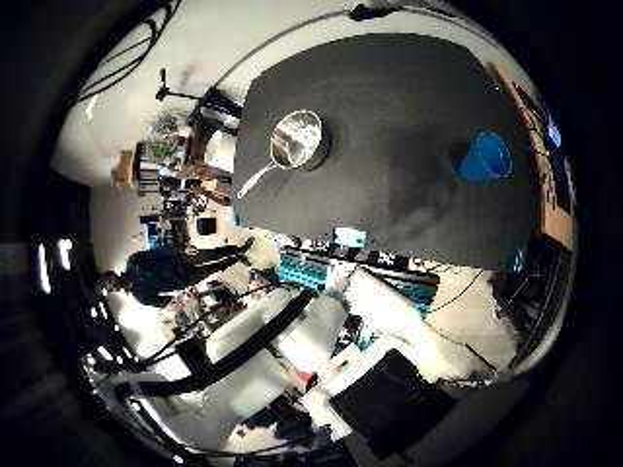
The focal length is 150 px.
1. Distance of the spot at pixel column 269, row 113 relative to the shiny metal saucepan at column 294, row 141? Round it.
0.26 meters
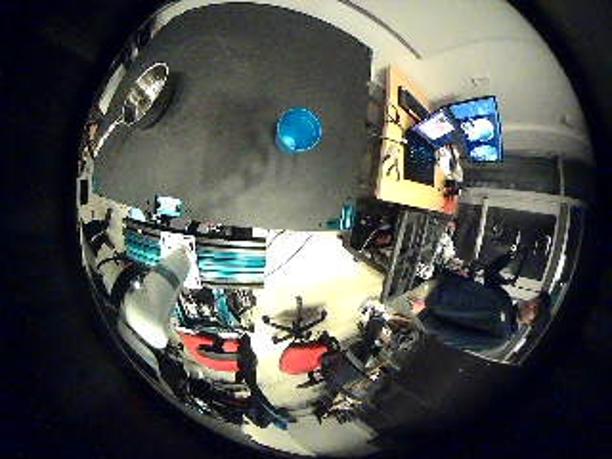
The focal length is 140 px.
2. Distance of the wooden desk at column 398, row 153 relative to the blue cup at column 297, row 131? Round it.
0.48 meters
